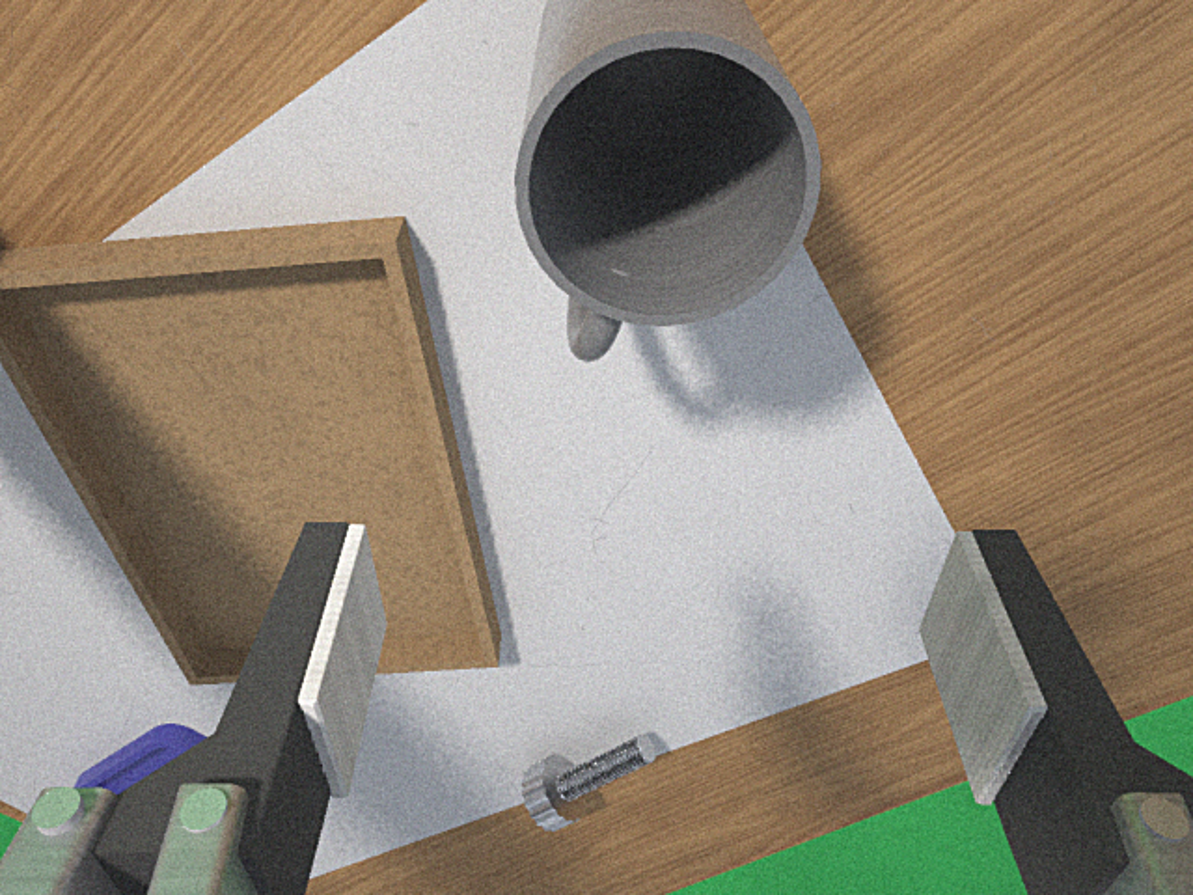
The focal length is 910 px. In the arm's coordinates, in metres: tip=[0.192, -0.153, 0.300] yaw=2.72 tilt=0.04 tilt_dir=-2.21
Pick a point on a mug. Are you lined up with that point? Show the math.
Mug: pixel (660, 163)
Where the gripper would land: (620, 120)
Offset right in the picture ≈ 0.013 m
Offset up in the picture ≈ -0.010 m
Picture right, in the arm's axes = (cos(yaw), sin(yaw)) = (cos(2.72), sin(2.72)) = (-0.912, 0.409)
Picture up, in the arm's axes = (-sin(yaw), cos(yaw)) = (-0.409, -0.912)
Move = offset right × picture right + offset up × picture up = 0.013 × (-0.912, 0.409) + (-0.010) × (-0.409, -0.912) = (-0.008, 0.014) m
Target = tip + move = (0.192, -0.153) + (-0.008, 0.014) = (0.184, -0.139) m
Distance to move = √((-0.008)² + 0.014²) = 0.016 m
Lined up (within 0.02 m)? 0.016 < 0.02, so yes
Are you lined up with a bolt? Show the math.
Bolt: pixel (569, 784)
Where the gripper would land: (620, 120)
Offset right in the picture ≈ -0.018 m
Offset up in the picture ≈ -0.363 m
Picture right, in the arm's axes = (cos(yaw), sin(yaw)) = (cos(2.72), sin(2.72)) = (-0.912, 0.409)
Picture up, in the arm's axes = (-sin(yaw), cos(yaw)) = (-0.409, -0.912)
Move = offset right × picture right + offset up × picture up = -0.018 × (-0.912, 0.409) + (-0.363) × (-0.409, -0.912) = (0.165, 0.324) m
Target = tip + move = (0.192, -0.153) + (0.165, 0.324) = (0.357, 0.171) m
Distance to move = √(0.165² + 0.324²) = 0.364 m
Lined up (within 0.02 m)? 0.364 ≥ 0.02, so no
